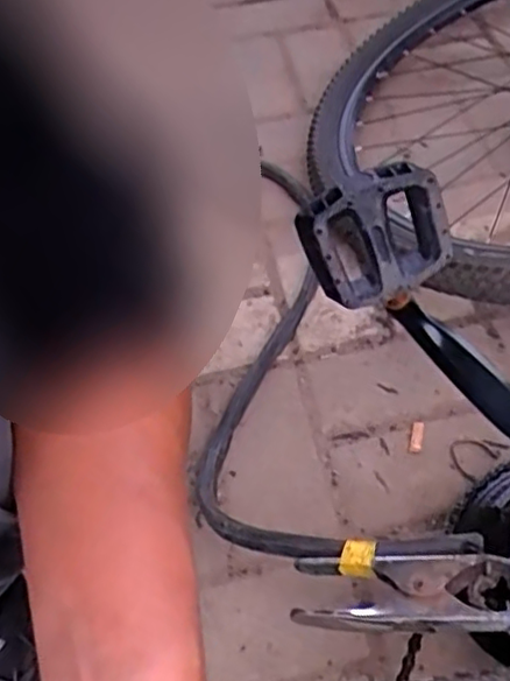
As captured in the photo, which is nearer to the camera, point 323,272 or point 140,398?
point 140,398

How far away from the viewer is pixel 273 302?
2.403 ft

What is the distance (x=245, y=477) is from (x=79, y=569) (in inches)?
14.44

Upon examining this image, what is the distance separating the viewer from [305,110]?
86.5 centimetres

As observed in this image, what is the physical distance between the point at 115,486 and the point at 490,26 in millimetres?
752

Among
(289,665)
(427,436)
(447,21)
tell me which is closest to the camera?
(289,665)

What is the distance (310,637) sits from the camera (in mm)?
538

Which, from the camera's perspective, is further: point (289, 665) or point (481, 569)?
point (289, 665)

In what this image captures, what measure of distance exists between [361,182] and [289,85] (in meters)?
0.53

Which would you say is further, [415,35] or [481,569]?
[415,35]

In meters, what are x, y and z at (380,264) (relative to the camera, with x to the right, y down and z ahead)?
(0.086, -0.052, 0.478)

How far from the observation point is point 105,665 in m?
0.24

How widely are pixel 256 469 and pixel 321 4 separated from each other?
68.4cm

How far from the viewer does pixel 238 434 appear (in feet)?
2.13

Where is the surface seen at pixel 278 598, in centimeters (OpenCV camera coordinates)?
(1.9, 20.7, 55.7)

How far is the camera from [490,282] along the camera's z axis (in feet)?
1.93

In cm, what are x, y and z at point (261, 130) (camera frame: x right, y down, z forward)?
(1.0, -26.1, 90.0)

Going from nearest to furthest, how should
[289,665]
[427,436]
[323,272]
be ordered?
1. [323,272]
2. [289,665]
3. [427,436]

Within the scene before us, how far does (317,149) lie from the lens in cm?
78.8

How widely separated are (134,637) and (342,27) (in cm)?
90.0

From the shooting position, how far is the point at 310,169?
78.9cm

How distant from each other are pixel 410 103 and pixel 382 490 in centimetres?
46.5

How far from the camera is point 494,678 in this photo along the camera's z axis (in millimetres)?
368
